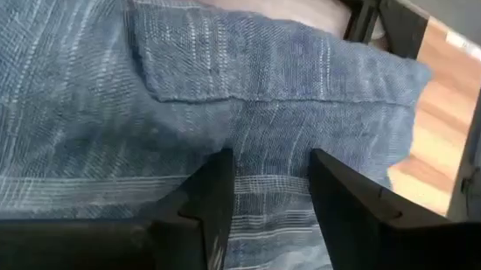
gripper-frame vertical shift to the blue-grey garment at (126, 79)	34 millimeters up
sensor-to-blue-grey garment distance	91 millimeters
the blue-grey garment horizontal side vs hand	left
